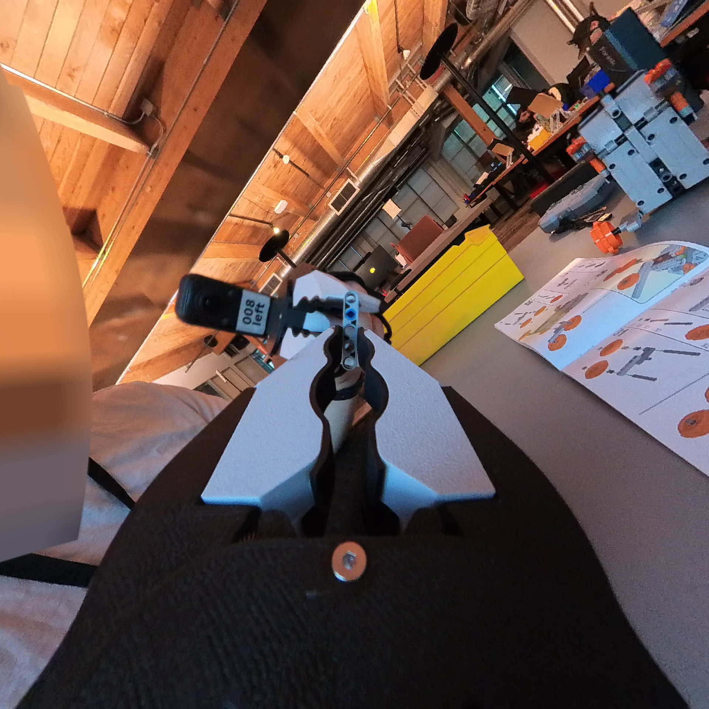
Which object has the greater depth, the yellow bin at (452, 291) or the blue pin at (349, 314)?
the yellow bin
If I'm looking through this camera, how far away is the open instruction booklet at (613, 334)? Give it in cm.
22.7cm
The blue pin at (349, 314) from the open instruction booklet at (613, 334), distance? Give it in cm.
21.5cm
